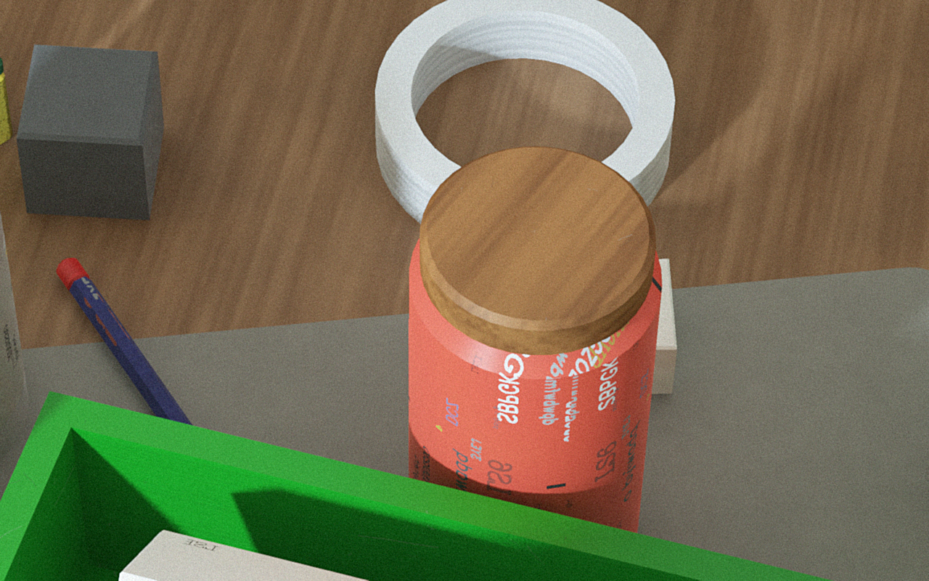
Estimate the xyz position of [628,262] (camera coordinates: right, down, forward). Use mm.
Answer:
(44, -8, 904)

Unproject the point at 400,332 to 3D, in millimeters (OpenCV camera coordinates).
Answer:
(-20, 14, 1071)

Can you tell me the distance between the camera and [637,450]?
963mm

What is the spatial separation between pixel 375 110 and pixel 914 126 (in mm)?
184

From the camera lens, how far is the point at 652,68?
3.644ft

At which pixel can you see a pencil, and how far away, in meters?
(119,341), 1.057 meters

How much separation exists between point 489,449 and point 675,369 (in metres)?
0.144

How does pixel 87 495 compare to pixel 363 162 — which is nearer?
pixel 87 495

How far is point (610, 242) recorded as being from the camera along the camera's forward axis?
0.908m

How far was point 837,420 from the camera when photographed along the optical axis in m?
1.052

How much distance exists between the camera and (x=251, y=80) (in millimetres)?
1137

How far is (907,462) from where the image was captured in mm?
1042

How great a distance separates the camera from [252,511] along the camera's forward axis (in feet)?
3.157

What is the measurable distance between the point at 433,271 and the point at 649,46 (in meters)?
0.239

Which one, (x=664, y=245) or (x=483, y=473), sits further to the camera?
(x=664, y=245)

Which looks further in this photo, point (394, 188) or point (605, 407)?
point (394, 188)

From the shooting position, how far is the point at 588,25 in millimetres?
1122

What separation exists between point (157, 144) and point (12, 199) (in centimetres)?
5.1
